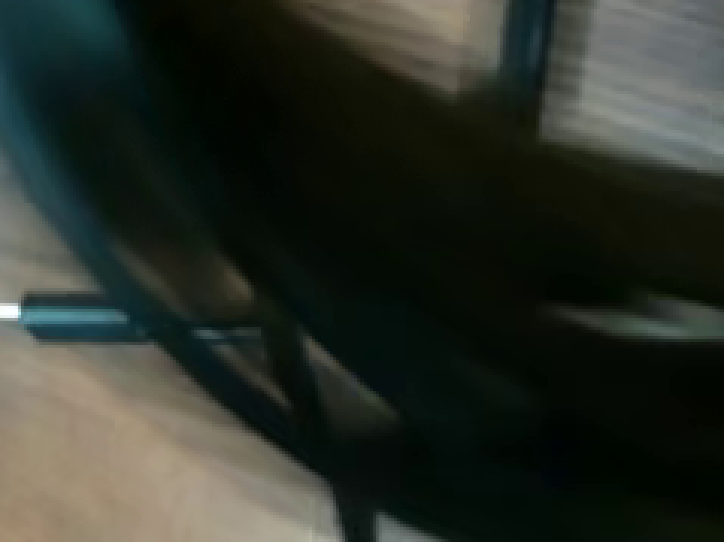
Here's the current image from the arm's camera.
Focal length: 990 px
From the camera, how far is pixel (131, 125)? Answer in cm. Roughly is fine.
17 cm
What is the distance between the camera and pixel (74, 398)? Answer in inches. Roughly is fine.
9 in
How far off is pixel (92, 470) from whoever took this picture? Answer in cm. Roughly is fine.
22 cm
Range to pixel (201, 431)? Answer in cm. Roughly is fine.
20 cm
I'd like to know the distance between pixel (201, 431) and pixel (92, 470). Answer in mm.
39 mm
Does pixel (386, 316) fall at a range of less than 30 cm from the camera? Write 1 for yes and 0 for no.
1
